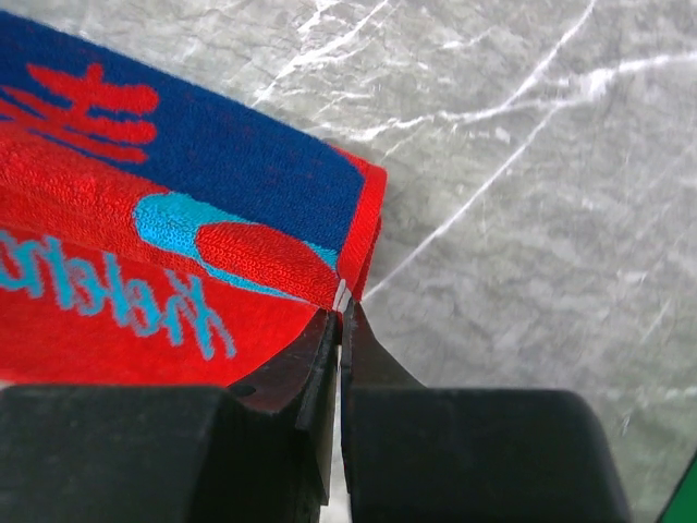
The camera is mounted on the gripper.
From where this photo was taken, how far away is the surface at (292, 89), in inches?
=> 7.9
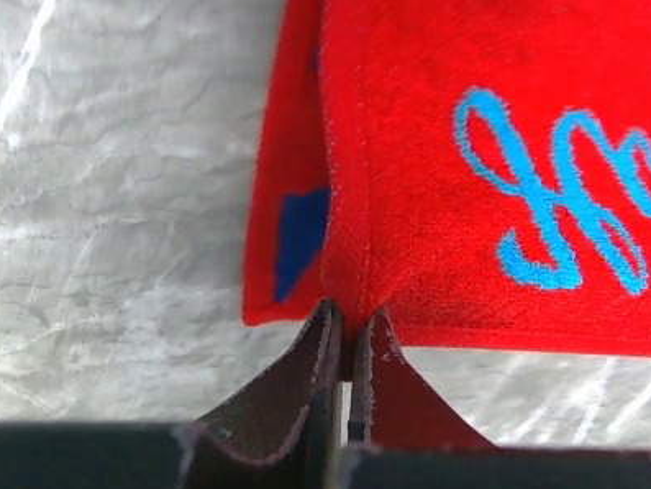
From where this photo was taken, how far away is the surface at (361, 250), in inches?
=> 5.4
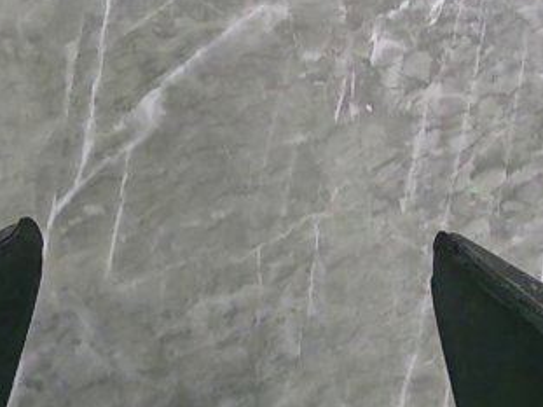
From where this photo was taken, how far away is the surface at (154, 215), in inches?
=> 12.6
